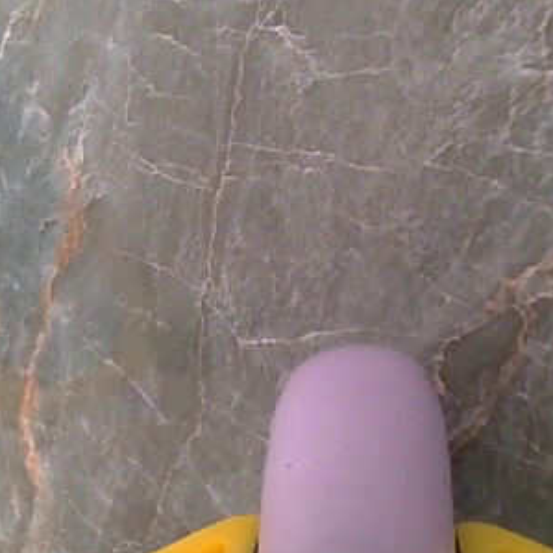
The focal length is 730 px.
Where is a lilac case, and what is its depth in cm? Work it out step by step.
Pixel: (354, 468)
Edge pixels: (259, 540), (454, 540)
Apparent size = 454 - 259 = 195 px
Physical size ≈ 1.9 cm
Distance = focal length · physical size / apparent size = 730 · 1.9 / 195 = 7.1 cm
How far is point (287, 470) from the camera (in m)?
0.07
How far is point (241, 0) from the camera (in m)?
0.12
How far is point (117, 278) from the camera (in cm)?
15.4
